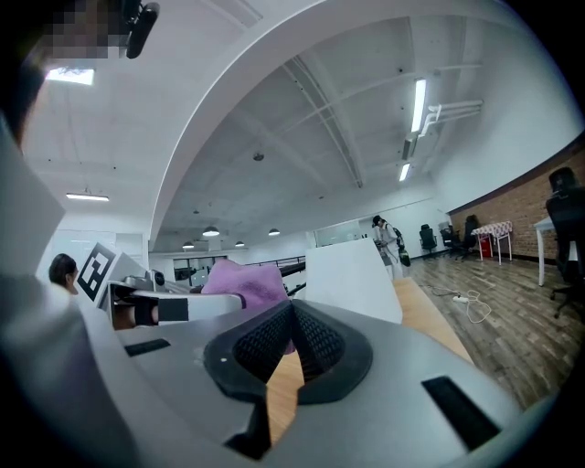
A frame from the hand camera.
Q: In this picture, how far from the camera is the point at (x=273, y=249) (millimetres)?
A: Approx. 6749mm.
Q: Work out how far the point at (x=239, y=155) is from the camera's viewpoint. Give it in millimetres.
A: Approx. 3096mm.
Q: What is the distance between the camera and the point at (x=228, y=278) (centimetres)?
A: Approx. 15.4cm.
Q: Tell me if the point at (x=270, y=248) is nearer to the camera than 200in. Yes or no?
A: No.
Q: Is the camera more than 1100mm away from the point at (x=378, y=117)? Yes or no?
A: Yes.
